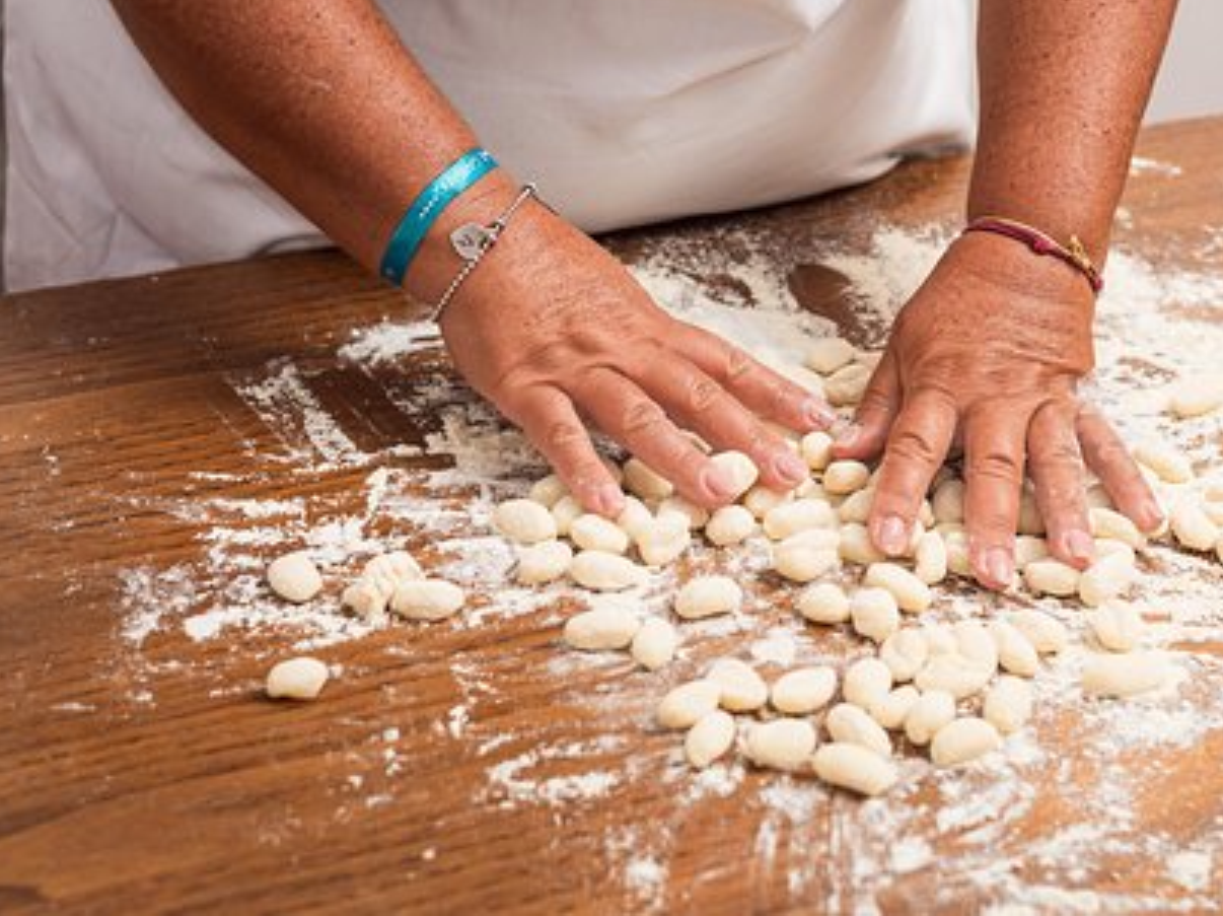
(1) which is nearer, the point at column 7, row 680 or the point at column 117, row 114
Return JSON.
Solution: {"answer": "point at column 7, row 680"}
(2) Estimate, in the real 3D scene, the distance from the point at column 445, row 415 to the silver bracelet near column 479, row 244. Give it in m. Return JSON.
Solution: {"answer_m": 0.08}
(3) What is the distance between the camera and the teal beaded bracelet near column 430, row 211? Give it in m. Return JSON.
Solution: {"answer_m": 1.27}
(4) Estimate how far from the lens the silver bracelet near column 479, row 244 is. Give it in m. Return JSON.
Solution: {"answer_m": 1.27}
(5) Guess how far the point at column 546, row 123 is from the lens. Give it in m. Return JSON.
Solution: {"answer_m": 1.40}
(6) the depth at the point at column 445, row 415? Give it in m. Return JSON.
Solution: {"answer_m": 1.28}
